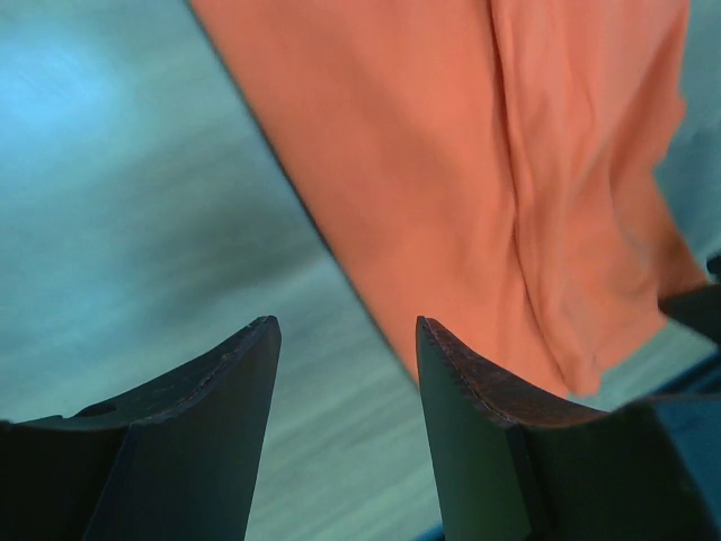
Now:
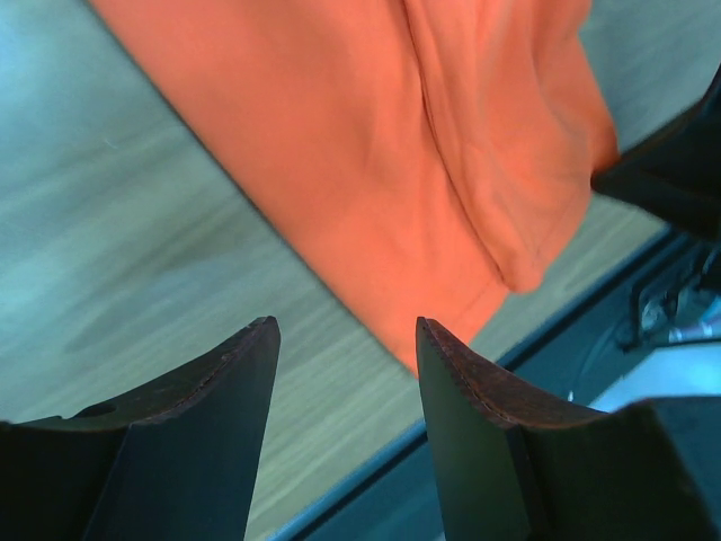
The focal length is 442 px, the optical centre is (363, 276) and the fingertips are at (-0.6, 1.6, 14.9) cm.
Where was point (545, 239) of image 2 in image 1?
[603, 347]
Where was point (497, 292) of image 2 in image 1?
[556, 391]
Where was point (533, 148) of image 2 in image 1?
[602, 266]
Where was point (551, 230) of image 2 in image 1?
[610, 340]
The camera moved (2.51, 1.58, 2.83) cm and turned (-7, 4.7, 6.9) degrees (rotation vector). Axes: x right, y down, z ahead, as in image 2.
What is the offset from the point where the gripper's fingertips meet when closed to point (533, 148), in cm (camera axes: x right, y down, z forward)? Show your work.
Match in image 1: (602, 266)
Lens distortion: small
Without the rotation = (602, 266) rotated by (7, -4.7, -6.9) degrees = (554, 187)
Shift in y = 187 - 148 = 39 px
Pixels from centre = 187 - 276 = -89 px
Depth = (focal length · move down - pixels from centre · move ahead) / shift = (442 · 1.58 - (-89) · 2.83) / 39 = (698.36 - (-251.87)) / 39 = 950.23 / 39 = 24.4 cm
Right of the camera = (x - centre x) · depth / focal length = (533 - 363) · 24.4 / 442 = 9.4 cm
Down from the camera = (y - centre y) · depth / focal length = (148 - 276) · 24.4 / 442 = -7.1 cm
Offset = (right, down, depth) - fingertips = (9.4, -7.1, 24.4) - (-0.6, 1.6, 14.9) = (10.0, -8.7, 9.5) cm
Between the fingers? no
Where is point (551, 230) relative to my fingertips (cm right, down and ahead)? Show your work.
Match in image 1: (610, 340)
Lens distortion: small
Without the rotation = (610, 340) rotated by (7, -4.7, -6.9) degrees = (566, 258)
Shift in y = 258 - 230 = 28 px
Pixels from centre = 258 - 276 = -18 px
Depth = (focal length · move down - pixels from centre · move ahead) / shift = (442 · 1.58 - (-18) · 2.83) / 28 = (698.36 - (-50.94)) / 28 = 749.3 / 28 = 26.8 cm
Right of the camera = (x - centre x) · depth / focal length = (551 - 363) · 26.8 / 442 = 11.4 cm
Down from the camera = (y - centre y) · depth / focal length = (230 - 276) · 26.8 / 442 = -2.8 cm
Offset = (right, down, depth) - fingertips = (11.4, -2.8, 26.8) - (-0.6, 1.6, 14.9) = (12.0, -4.4, 11.9) cm
Between the fingers? no
